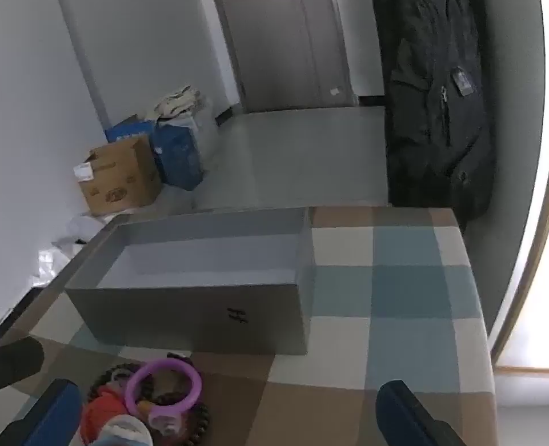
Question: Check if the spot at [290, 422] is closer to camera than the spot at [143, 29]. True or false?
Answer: true

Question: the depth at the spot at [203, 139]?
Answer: 1628 mm

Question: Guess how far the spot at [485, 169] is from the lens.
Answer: 446 mm

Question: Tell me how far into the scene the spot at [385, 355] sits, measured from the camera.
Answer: 215 mm

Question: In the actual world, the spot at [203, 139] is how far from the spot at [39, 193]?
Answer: 808 mm

